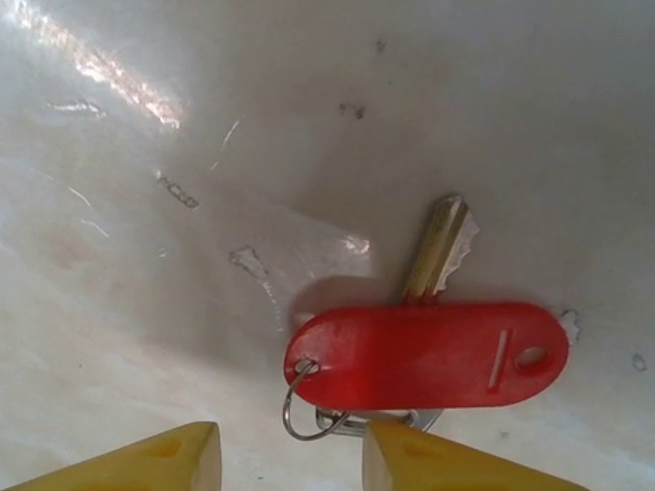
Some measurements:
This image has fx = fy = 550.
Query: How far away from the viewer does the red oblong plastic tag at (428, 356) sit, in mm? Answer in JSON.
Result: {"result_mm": 94}
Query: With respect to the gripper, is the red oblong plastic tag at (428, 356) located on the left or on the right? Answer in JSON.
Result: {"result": "right"}
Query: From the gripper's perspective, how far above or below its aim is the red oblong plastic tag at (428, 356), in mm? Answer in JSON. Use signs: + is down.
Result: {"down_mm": -14}
